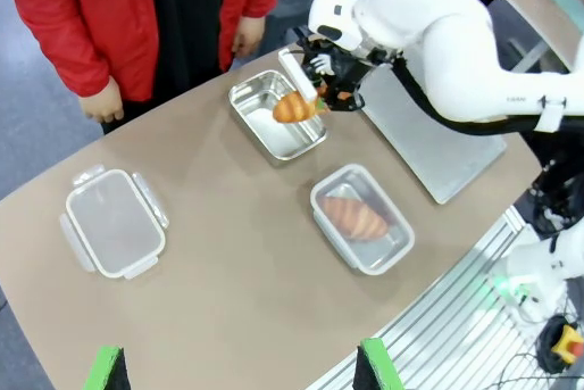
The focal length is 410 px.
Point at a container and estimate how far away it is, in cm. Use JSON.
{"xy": [351, 182], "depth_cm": 75.6}
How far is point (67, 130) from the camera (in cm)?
168.9
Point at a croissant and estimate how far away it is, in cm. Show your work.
Location: (353, 218)
Edge pixels: (328, 197), (376, 238)
Apparent size = √((376 - 328)² + (238 - 197)²) = 63 px
Actual size ≈ 11.9 cm
Distance from the camera = focal length × actual size / apparent size = 410 × 11.9 / 63 = 77.4 cm
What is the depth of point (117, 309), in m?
0.670
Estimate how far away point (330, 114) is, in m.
0.823
